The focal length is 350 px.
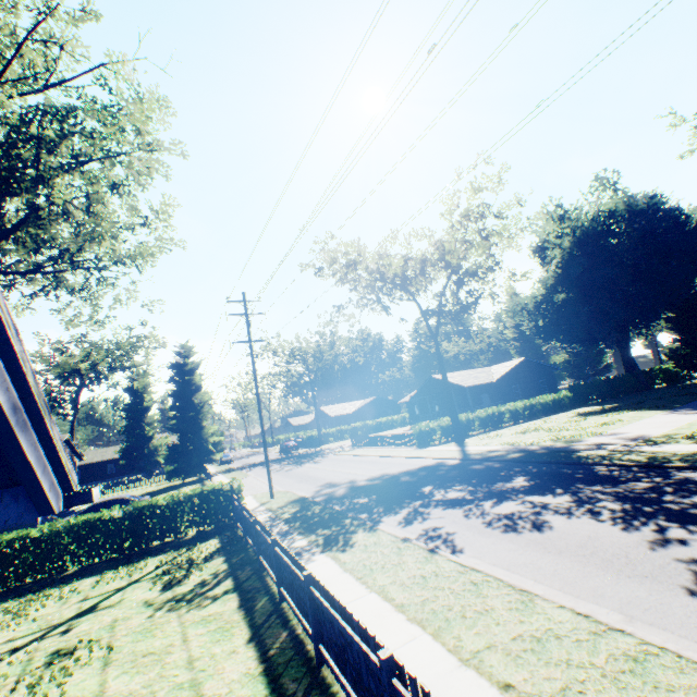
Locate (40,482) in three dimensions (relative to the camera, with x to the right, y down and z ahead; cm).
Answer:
(-221, 97, 251)

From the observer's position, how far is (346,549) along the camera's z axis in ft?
31.0

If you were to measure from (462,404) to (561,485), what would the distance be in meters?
36.5

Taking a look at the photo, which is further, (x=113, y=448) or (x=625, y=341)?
(x=113, y=448)

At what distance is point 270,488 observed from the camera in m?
18.8

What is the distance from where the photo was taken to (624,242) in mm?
40188

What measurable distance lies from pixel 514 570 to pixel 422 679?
3.40m

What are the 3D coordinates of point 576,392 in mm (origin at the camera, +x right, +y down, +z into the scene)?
(25165, 4865, 38438)

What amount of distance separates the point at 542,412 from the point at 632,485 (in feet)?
90.4

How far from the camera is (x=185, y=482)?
1507 inches

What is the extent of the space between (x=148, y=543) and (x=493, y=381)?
36799mm

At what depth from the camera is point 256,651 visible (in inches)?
233

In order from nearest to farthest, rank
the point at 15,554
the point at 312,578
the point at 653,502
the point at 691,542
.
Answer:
the point at 312,578
the point at 691,542
the point at 653,502
the point at 15,554

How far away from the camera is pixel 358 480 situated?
1966 centimetres

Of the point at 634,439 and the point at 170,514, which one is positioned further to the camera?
the point at 634,439

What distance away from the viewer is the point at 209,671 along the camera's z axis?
5.65m

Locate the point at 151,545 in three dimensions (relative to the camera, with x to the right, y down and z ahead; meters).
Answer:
(-8.12, 8.12, 14.39)

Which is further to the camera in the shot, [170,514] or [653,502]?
[170,514]

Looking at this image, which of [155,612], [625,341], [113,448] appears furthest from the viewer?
[113,448]

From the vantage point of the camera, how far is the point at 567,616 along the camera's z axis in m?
5.13

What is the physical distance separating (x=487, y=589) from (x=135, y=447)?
224 feet

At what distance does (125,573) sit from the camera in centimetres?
1132

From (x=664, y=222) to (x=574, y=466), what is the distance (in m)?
37.3
